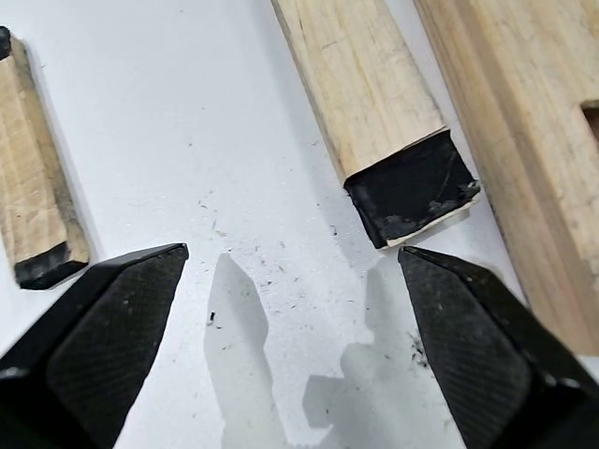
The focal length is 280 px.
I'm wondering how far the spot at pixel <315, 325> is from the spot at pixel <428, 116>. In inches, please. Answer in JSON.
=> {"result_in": 3.4}
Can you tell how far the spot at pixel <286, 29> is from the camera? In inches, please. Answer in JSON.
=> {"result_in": 4.7}
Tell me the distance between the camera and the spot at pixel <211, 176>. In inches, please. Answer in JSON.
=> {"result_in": 4.8}
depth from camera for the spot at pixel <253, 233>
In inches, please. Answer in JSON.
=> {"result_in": 4.6}
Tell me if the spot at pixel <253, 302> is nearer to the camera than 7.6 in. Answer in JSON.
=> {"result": true}
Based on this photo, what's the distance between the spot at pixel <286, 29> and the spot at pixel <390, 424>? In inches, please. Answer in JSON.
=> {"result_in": 6.2}
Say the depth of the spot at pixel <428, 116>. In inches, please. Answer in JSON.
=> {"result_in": 3.9}
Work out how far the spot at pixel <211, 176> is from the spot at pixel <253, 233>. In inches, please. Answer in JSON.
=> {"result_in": 1.2}
